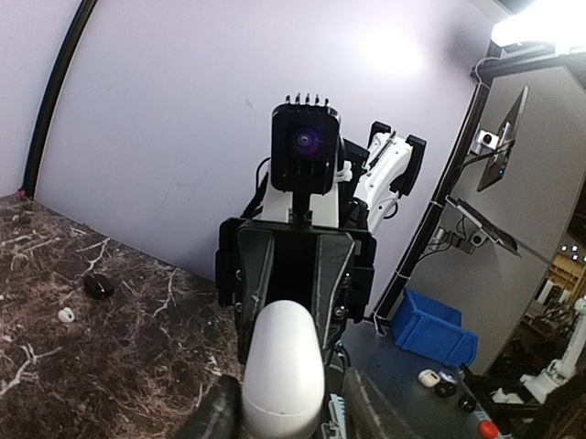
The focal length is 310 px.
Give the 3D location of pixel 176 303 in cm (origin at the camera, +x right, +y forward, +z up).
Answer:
(-19.8, 53.6, -15.0)

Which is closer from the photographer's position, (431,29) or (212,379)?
(212,379)

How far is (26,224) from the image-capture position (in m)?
0.501

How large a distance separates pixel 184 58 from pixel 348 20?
38.8 cm

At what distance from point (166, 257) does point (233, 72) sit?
465 millimetres

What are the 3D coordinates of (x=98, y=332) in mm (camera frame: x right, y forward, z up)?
(-266, 373, -159)

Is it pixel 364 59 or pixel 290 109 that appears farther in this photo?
pixel 364 59

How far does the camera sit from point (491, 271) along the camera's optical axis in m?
1.020

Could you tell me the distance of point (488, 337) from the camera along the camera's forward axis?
1105mm

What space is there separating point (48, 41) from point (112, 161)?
0.352 meters

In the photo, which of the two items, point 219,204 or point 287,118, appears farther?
point 219,204

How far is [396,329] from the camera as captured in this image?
2.450 feet

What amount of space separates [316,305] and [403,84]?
0.690m

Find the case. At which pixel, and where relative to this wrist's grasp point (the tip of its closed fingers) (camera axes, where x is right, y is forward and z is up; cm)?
[283,365], offset (-0.3, -1.4, 1.5)

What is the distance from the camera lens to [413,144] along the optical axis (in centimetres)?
45.2

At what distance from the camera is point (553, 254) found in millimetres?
1047

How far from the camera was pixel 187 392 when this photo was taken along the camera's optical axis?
353mm

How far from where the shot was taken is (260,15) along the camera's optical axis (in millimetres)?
607
